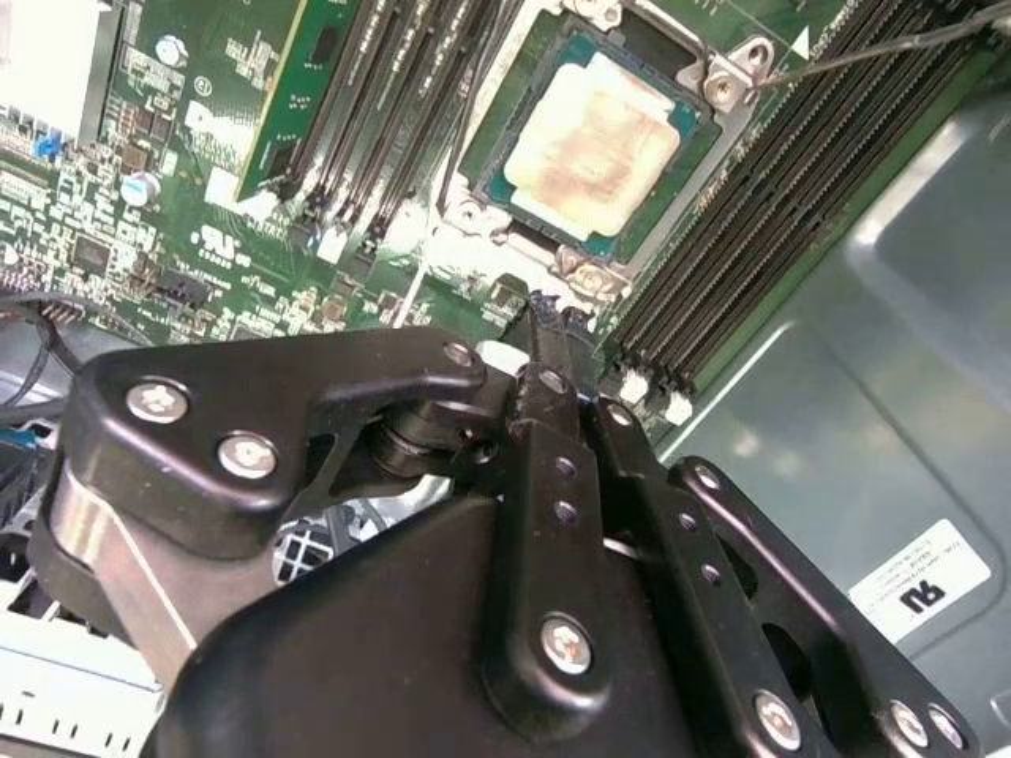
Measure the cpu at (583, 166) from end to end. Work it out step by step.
True span: about 4.8 cm
Edge pixels: (550, 223), (636, 77)
Apparent span = sqrt((636 - 550)^2 + (223 - 77)^2) = 169 px
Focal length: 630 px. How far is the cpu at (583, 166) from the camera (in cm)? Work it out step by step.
Depth = focal length * true span / apparent span = 630 * 4.8 / 169 = 17.9 cm
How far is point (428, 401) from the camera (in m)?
0.108
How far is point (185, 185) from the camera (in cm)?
20.2
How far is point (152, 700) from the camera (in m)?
0.221
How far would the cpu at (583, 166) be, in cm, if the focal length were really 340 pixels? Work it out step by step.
Depth = focal length * true span / apparent span = 340 * 4.8 / 169 = 9.7 cm
